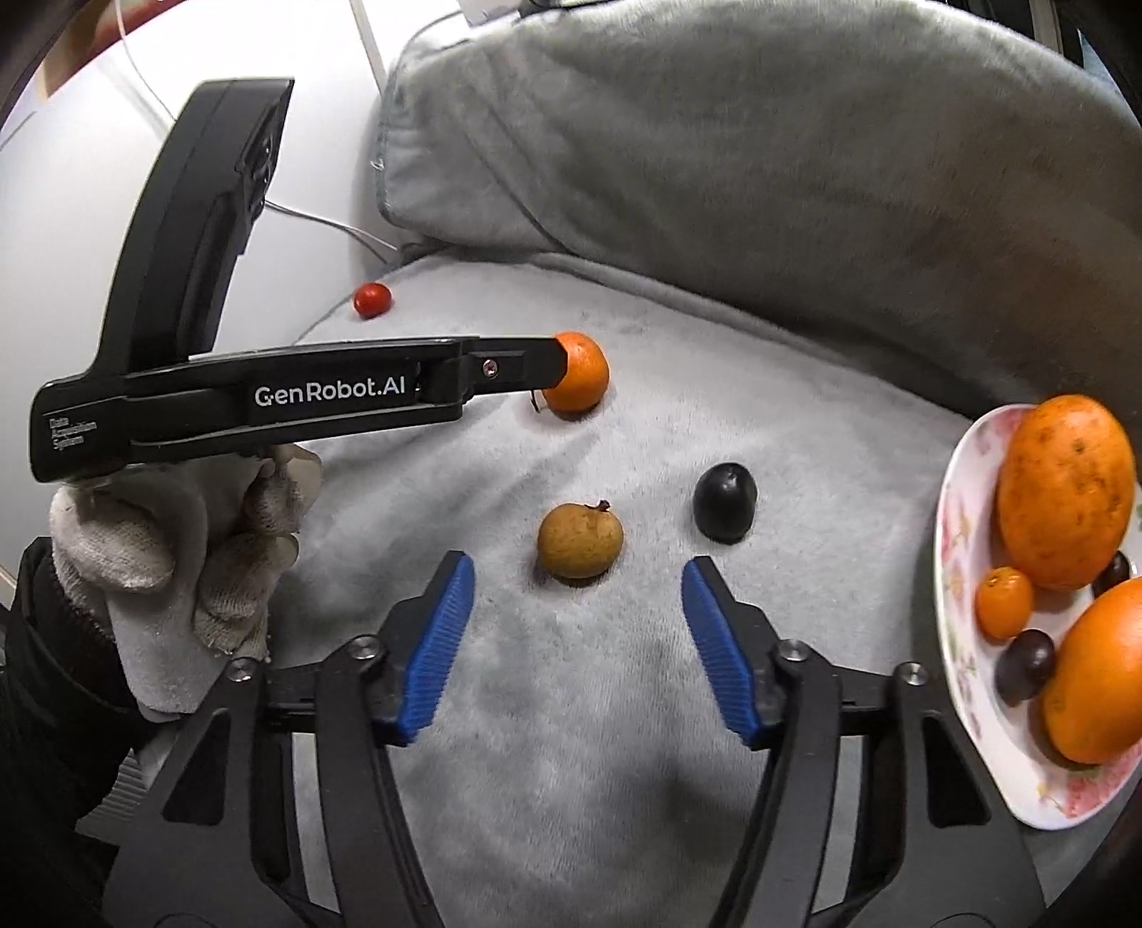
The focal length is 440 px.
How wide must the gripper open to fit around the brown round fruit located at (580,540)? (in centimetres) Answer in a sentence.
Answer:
In reality, the brown round fruit located at (580,540) is 3.0 cm wide.
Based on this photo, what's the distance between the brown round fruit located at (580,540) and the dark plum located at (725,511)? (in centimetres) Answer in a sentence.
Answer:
The brown round fruit located at (580,540) and the dark plum located at (725,511) are 5.0 cm apart.
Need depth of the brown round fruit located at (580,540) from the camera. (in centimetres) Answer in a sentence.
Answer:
The brown round fruit located at (580,540) sits 14.2 cm from the camera.
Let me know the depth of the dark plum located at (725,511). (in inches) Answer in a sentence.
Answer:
From the lens, the dark plum located at (725,511) is about 5.6 in away.
